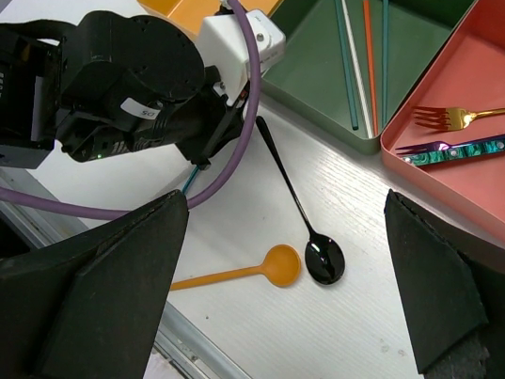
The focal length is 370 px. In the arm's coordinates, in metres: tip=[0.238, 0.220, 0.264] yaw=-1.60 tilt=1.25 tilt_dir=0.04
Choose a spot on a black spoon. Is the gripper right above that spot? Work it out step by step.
Black spoon: pixel (324, 260)
Where the gripper would land: (342, 255)
Offset right in the picture ≈ -0.017 m
Offset up in the picture ≈ -0.005 m
Picture right, in the arm's axes = (cos(yaw), sin(yaw)) = (cos(-1.60), sin(-1.60)) = (-0.029, -1.000)
Picture up, in the arm's axes = (-sin(yaw), cos(yaw)) = (1.000, -0.029)
Move = offset right × picture right + offset up × picture up = -0.017 × (-0.029, -1.000) + (-0.005) × (1.000, -0.029) = (-0.005, 0.017) m
Goal = tip + move = (0.238, 0.220) + (-0.005, 0.017) = (0.233, 0.237) m
Distance to move = √((-0.005)² + 0.017²) = 0.018 m
Lined up (within 0.02 m)? 0.018 < 0.02, so yes
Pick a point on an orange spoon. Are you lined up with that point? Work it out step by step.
Orange spoon: pixel (280, 266)
Where the gripper would land: (342, 255)
Offset right in the picture ≈ -0.065 m
Offset up in the picture ≈ -0.010 m
Picture right, in the arm's axes = (cos(yaw), sin(yaw)) = (cos(-1.60), sin(-1.60)) = (-0.029, -1.000)
Picture up, in the arm's axes = (-sin(yaw), cos(yaw)) = (1.000, -0.029)
Move = offset right × picture right + offset up × picture up = -0.065 × (-0.029, -1.000) + (-0.010) × (1.000, -0.029) = (-0.008, 0.065) m
Goal = tip + move = (0.238, 0.220) + (-0.008, 0.065) = (0.230, 0.285) m
Distance to move = √((-0.008)² + 0.065²) = 0.065 m
Lined up (within 0.02 m)? 0.065 ≥ 0.02, so no
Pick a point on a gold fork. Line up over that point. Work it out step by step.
Gold fork: pixel (444, 119)
Where the gripper would land: (342, 255)
Offset right in the picture ≈ 0.113 m
Offset up in the picture ≈ 0.141 m
Picture right, in the arm's axes = (cos(yaw), sin(yaw)) = (cos(-1.60), sin(-1.60)) = (-0.029, -1.000)
Picture up, in the arm's axes = (-sin(yaw), cos(yaw)) = (1.000, -0.029)
Move = offset right × picture right + offset up × picture up = 0.113 × (-0.029, -1.000) + 0.141 × (1.000, -0.029) = (0.138, -0.117) m
Goal = tip + move = (0.238, 0.220) + (0.138, -0.117) = (0.376, 0.103) m
Distance to move = √(0.138² + (-0.117)²) = 0.181 m
Lined up before the move (within 0.02 m)? 0.181 ≥ 0.02, so no
